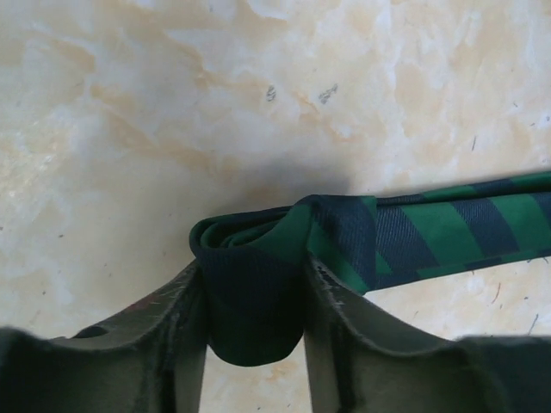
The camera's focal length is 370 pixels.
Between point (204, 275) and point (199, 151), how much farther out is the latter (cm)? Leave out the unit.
2.2
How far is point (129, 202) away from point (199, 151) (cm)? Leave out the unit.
3.2
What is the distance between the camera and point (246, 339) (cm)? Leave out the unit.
12.6
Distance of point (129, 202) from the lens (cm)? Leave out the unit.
13.6
